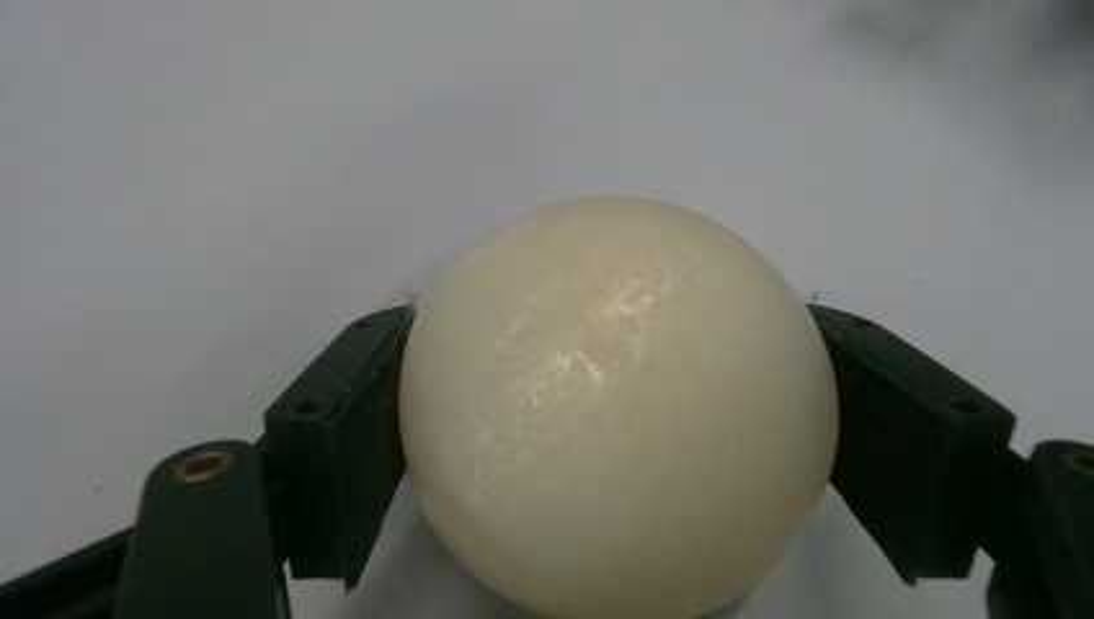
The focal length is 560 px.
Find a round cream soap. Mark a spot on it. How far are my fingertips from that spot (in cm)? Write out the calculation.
Where the fingertips would meet: at (595, 346), depth ~ 11.4 cm
Round cream soap: at (617, 398), depth ~ 7.0 cm
Ahead = object depth - fingertip depth = 7.0 - 11.4 = -4.4 cm
Right of the fingertips ~ -0.1 cm
Down from the fingertips ~ 0.4 cm
Distance = sqrt(ahead**2 + right**2 + down**2) = sqrt((-4.4)**2 + (-0.1)**2 + 0.4**2) = 4.4 cm
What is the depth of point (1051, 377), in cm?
11.8
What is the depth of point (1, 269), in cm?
12.7
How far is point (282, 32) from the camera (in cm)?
16.1
